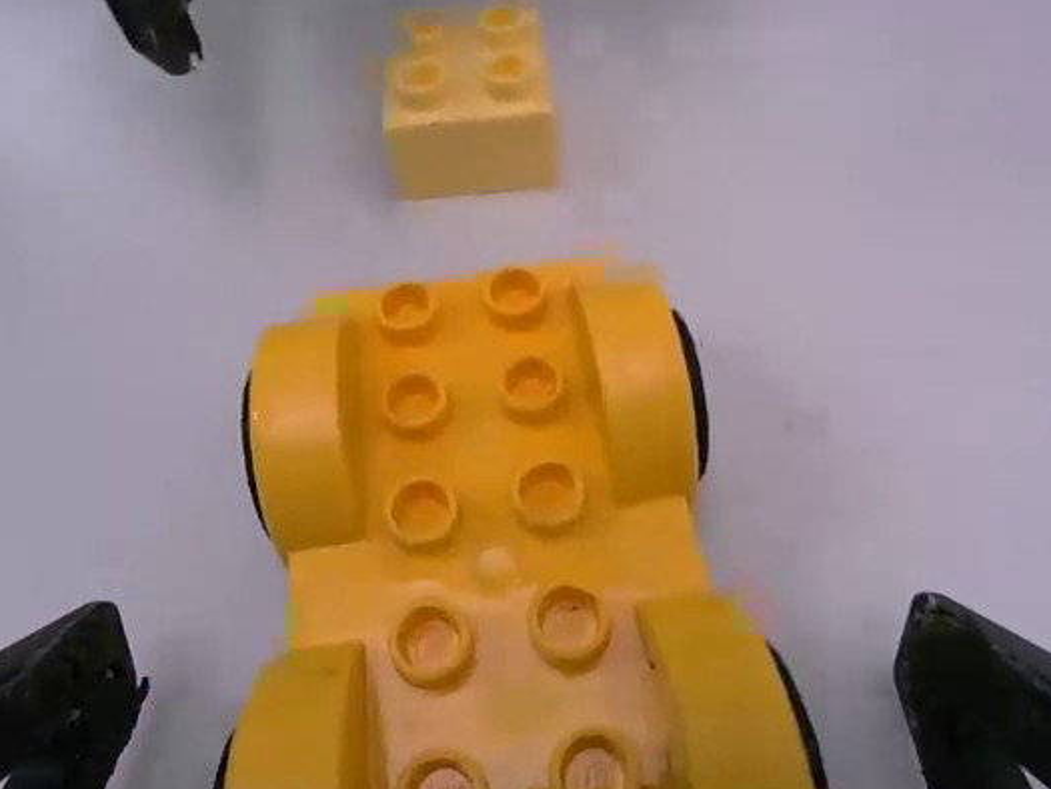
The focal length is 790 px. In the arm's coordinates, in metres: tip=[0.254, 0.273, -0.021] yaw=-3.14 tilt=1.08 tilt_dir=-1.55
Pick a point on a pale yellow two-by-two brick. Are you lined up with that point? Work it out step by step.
Pale yellow two-by-two brick: at (471, 129)
Where the gripper would land if lowered straight down: (516, 643)
Offset right in the image ≈ -0.008 m
Offset up in the image ≈ 0.093 m
Image right, in the arm's axes = (cos(yaw), sin(yaw)) = (cos(-3.14), sin(-3.14)) = (-1.000, -0.002)
Image up, in the arm's axes = (-sin(yaw), cos(yaw)) = (0.002, -1.000)
Move = offset right * image right + offset up * image up = -0.008 * (-1.000, -0.002) + 0.093 * (0.002, -1.000) = (0.008, -0.093) m
New position = tip + move = (0.254, 0.273) + (0.008, -0.093) = (0.262, 0.180) m
Distance to move = sqrt(0.008^2 + (-0.093)^2) = 0.093 m
Lined up (within 0.02 m)? 0.093 >= 0.02, so no
